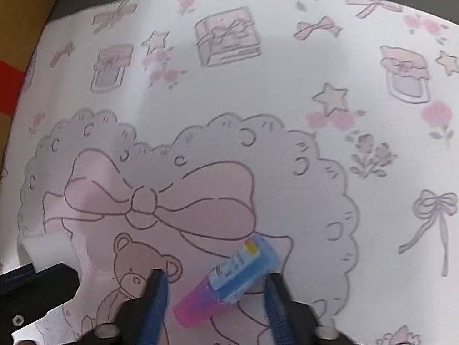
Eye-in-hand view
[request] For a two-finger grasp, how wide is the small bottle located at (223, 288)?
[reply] 1.9 centimetres
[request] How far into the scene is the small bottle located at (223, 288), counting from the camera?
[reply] 12.3 centimetres
